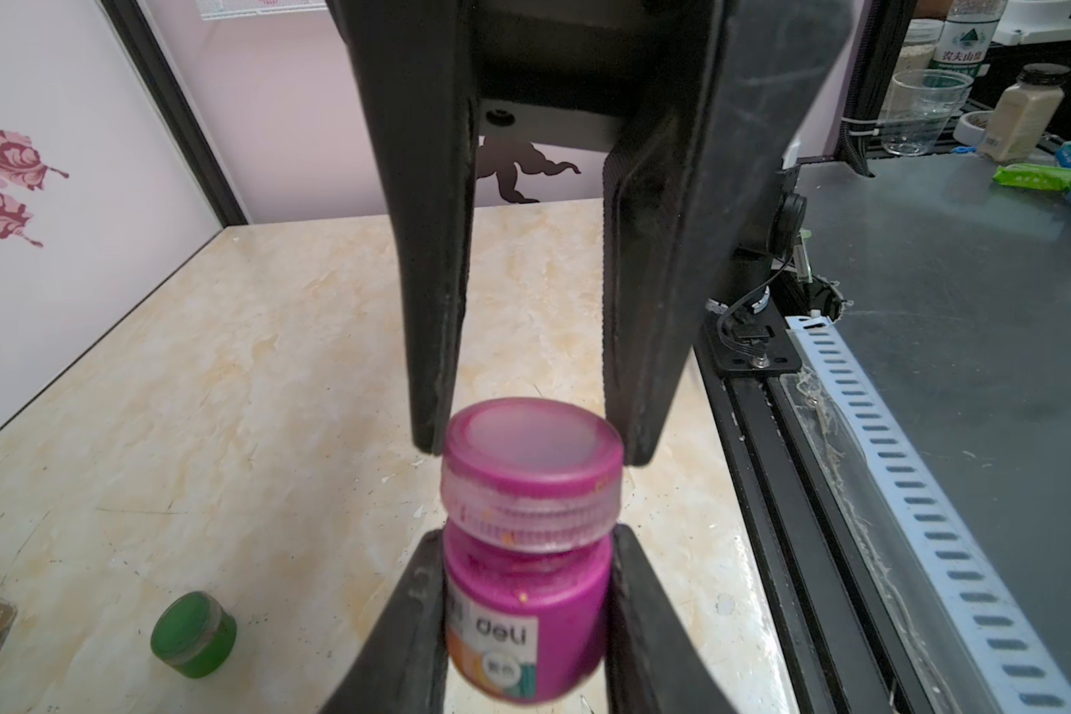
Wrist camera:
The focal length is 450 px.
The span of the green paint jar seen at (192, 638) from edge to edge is 4.6cm.
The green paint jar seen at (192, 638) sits 26.4cm from the camera.
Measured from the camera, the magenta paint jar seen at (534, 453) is 8.0cm away.
